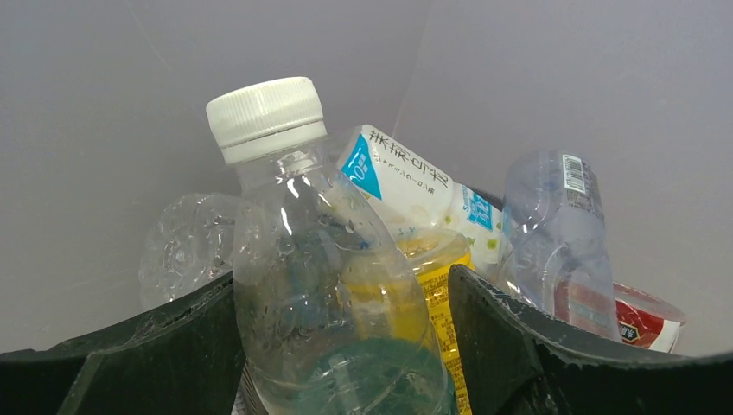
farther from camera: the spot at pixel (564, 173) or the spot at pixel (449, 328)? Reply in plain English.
The spot at pixel (564, 173) is farther.
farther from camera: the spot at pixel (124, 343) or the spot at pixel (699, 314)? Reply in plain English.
The spot at pixel (699, 314) is farther.
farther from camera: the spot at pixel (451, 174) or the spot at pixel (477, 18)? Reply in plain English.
The spot at pixel (451, 174) is farther.
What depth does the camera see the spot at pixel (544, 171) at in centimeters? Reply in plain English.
22.0 cm, roughly.
